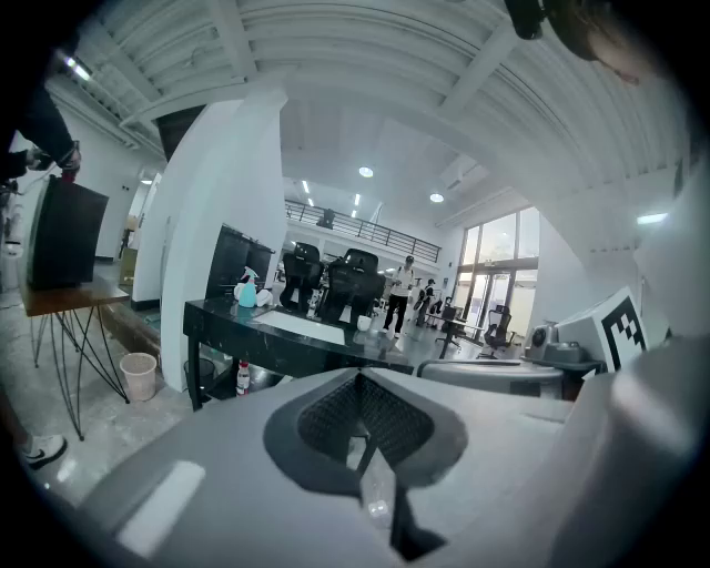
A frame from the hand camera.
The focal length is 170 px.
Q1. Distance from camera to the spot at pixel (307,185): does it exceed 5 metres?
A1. Yes.

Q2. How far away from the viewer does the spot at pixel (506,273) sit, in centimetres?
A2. 413.5 centimetres.

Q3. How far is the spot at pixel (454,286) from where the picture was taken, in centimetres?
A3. 635.8 centimetres.

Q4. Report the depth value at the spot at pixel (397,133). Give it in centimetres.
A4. 392.9 centimetres.

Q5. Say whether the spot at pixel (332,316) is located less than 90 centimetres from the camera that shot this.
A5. No.

